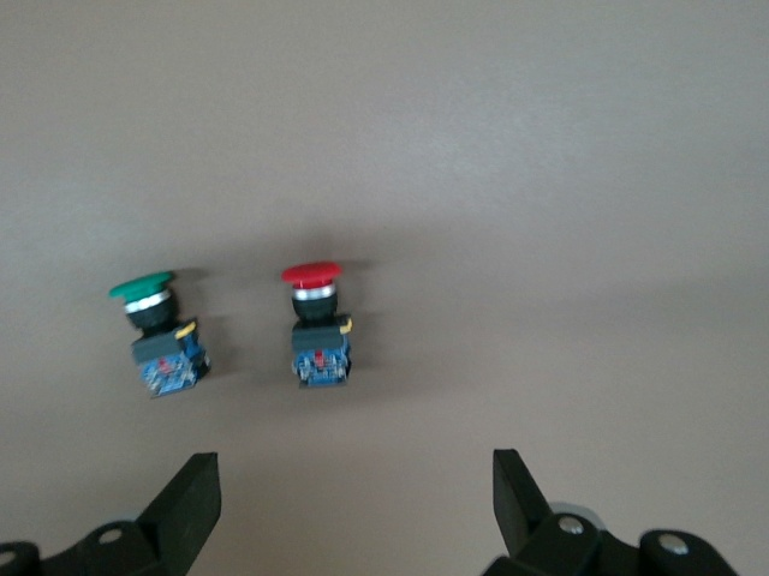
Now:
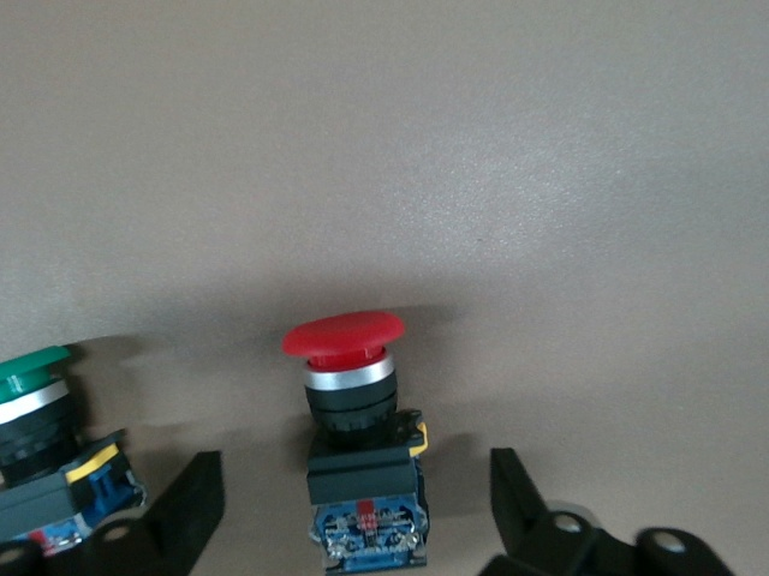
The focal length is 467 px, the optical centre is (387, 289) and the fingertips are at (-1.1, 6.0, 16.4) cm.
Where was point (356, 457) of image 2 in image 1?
[315, 330]
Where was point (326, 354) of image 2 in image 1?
[302, 282]
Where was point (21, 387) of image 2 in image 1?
[152, 291]
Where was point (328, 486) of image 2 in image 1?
[301, 344]
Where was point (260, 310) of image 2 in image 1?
[270, 257]
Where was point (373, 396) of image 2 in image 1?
[324, 303]
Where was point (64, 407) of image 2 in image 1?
[169, 303]
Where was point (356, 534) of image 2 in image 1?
[313, 367]
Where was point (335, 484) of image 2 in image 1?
[304, 343]
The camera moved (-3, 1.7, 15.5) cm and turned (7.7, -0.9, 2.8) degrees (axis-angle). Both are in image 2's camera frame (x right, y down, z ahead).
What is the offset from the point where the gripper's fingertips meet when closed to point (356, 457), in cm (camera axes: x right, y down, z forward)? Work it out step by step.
In image 1: (315, 330)
Lens distortion: small
Without the rotation = (315, 330) rotated by (-7.7, 0.9, -2.8) degrees = (325, 398)
Parallax in y = 398 − 457 = -59 px
Pixels from centre = 398 − 289 = 109 px
Depth = (focal length × move down − pixels from centre × move ahead) ÷ parallax = (467 × 1.7 − 109 × 15.5) ÷ (-59) = (793.9 − 1689.5) ÷ (-59) = -895.6 ÷ (-59) = 15.2 cm
Right of the camera = (x − centre x) × depth ÷ focal length = (356 − 387) × 15.2 ÷ 467 = -1.0 cm
Down from the camera = (y − centre y) × depth ÷ focal length = (457 − 289) × 15.2 ÷ 467 = 5.5 cm
Offset = (right, down, depth) − fingertips = (-1.0, 5.5, 15.2) − (-1.1, 6.0, 16.4) = (0.1, -0.5, -1.2) cm
Is that point where the fingertips would close? yes
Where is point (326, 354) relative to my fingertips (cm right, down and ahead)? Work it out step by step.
In image 1: (302, 282)
Lens distortion: small, but the parallax is too slight for a reliable depth
Depth ≈ 14.5 cm
Right of the camera = (x − centre x) × depth ÷ focal length = (326 − 387) × 14.5 ÷ 467 = -1.9 cm
Down from the camera = (y − centre y) × depth ÷ focal length = (354 − 289) × 14.5 ÷ 467 = 2.0 cm
Offset = (right, down, depth) − fingertips = (-1.9, 2.0, 14.5) − (-1.1, 6.0, 16.4) = (-0.8, -4.0, -1.9) cm
Is that point where the fingertips would close? no
